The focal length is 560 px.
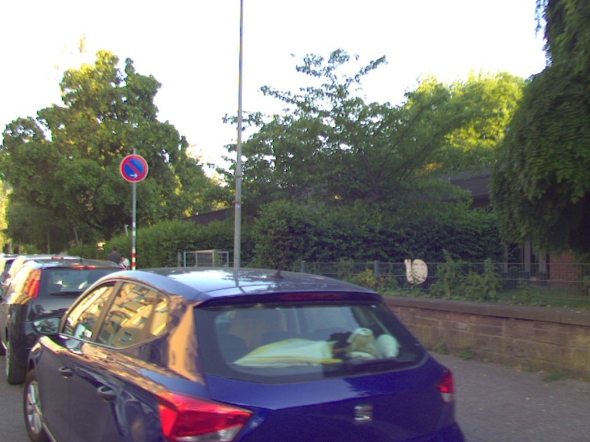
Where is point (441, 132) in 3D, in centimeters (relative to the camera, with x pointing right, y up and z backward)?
(347, 203, -1339)

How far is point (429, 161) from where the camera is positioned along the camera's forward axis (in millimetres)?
14102

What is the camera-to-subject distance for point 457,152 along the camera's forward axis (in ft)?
44.7

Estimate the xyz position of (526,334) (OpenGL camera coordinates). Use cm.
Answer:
(256, -122, -607)

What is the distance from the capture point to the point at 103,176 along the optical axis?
1239 inches

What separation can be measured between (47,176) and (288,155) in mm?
21680

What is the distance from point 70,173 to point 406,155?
63.3ft

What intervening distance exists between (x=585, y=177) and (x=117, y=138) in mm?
30044

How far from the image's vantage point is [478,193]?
19.3 metres

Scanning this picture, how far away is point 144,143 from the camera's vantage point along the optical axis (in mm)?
32475

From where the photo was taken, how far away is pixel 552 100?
5.53m

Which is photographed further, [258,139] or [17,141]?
[17,141]

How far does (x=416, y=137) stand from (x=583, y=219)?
19.7ft

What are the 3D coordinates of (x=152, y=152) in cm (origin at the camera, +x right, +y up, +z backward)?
(-789, 363, -3203)

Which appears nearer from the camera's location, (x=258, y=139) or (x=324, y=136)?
(x=324, y=136)

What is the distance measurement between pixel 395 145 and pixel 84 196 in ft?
74.0

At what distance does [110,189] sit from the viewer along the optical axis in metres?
29.7

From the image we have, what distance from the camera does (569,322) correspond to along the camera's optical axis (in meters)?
5.62

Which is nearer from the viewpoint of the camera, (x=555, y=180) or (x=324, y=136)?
(x=555, y=180)

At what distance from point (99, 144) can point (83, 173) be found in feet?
6.20

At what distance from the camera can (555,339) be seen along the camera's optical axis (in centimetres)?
579

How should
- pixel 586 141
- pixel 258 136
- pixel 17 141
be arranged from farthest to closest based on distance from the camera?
pixel 17 141
pixel 258 136
pixel 586 141

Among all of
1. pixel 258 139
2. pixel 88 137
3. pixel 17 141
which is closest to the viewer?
pixel 258 139
